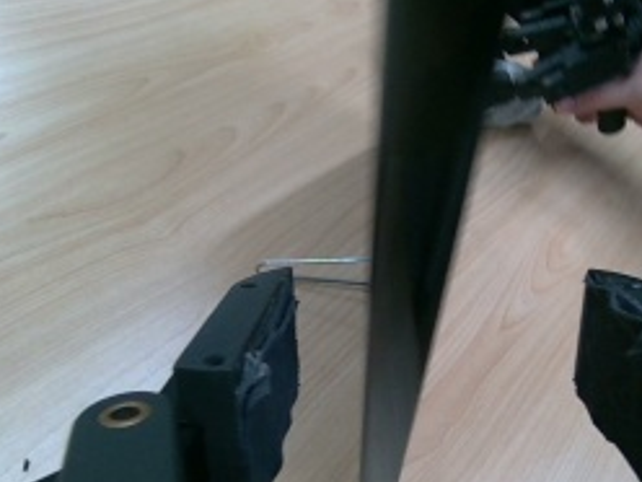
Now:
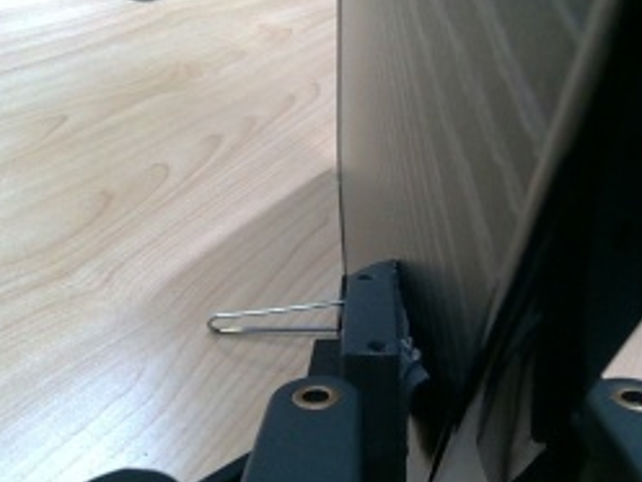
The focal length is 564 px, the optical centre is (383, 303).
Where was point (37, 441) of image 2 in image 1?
[113, 363]
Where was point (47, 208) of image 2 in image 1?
[128, 161]
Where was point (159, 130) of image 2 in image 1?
[228, 96]
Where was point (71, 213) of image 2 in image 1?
[148, 168]
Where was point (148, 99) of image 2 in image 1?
[221, 66]
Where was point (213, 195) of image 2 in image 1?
[273, 159]
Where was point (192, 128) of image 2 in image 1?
[259, 95]
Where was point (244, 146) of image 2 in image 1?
[305, 115]
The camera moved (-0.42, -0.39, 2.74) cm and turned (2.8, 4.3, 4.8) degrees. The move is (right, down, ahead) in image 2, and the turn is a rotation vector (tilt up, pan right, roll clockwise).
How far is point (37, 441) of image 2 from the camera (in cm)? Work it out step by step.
Match in image 1: (113, 363)
Lens distortion: small
Without the rotation = (113, 363) rotated by (-2.8, -4.3, -4.8) degrees = (64, 419)
Parallax in x = 64 - 37 = 27 px
Pixels from centre = 64 - 383 = -319 px
Depth = (focal length × move right - pixels from centre × move ahead) / parallax = (564 × (-0.42) - (-319) × 2.74) / 27 = (-236.88 - (-874.06)) / 27 = 637.18 / 27 = 23.6 cm
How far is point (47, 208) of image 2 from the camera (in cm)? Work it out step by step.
Match in image 1: (128, 161)
Lens distortion: small
Without the rotation = (128, 161) rotated by (-2.8, -4.3, -4.8) degrees = (68, 209)
Parallax in x = 68 - 47 = 21 px
Pixels from centre = 68 - 383 = -315 px
Depth = (focal length × move right - pixels from centre × move ahead) / parallax = (564 × (-0.42) - (-315) × 2.74) / 21 = (-236.88 - (-863.1)) / 21 = 626.22 / 21 = 29.8 cm
